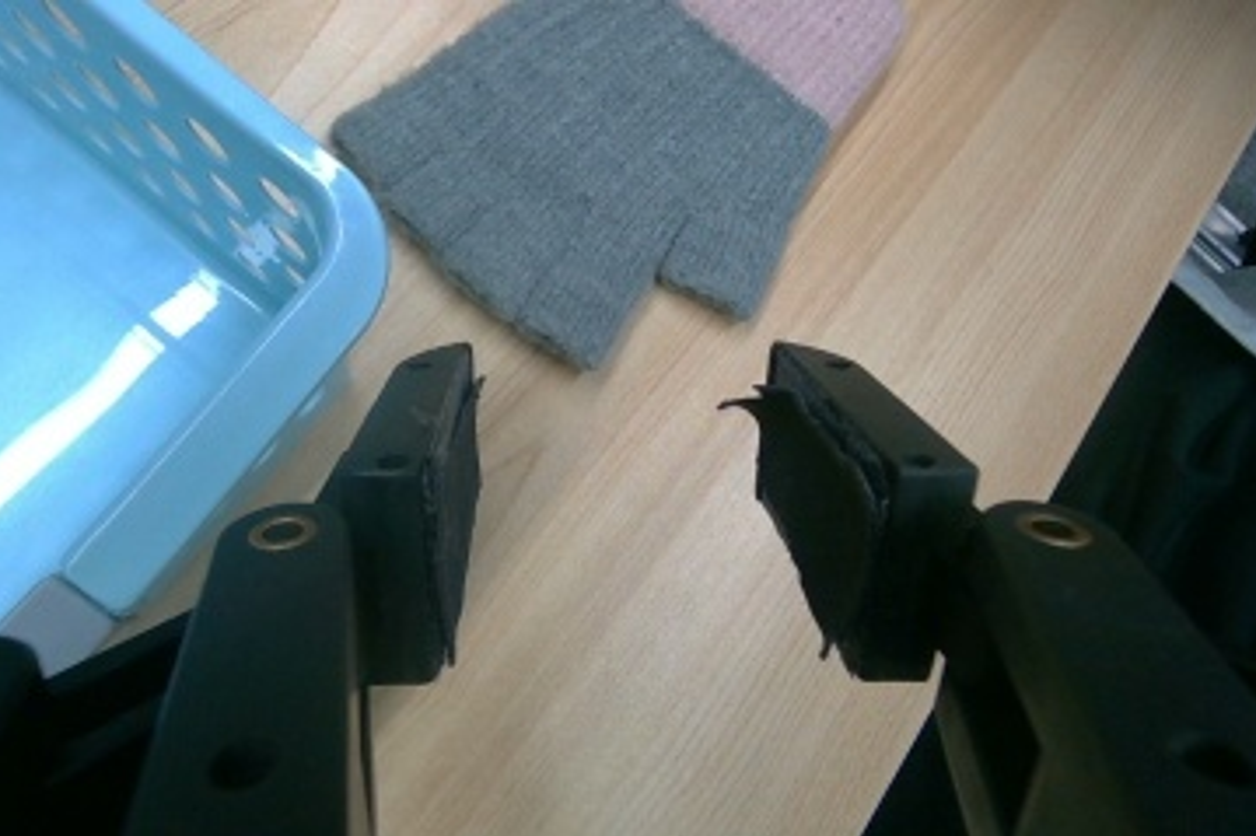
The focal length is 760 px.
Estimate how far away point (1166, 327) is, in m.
0.246
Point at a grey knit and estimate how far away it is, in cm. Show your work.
Location: (589, 155)
Edge pixels: (448, 50), (761, 297)
Span in the image = √((761 − 448)² + (297 − 50)²) = 399 px
True span ≈ 10.9 cm
Distance = focal length × true span / span in the image = 760 × 10.9 / 399 = 20.8 cm
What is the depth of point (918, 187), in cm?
23.4
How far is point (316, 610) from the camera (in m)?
0.065
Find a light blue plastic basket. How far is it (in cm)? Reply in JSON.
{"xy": [110, 239], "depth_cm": 18.2}
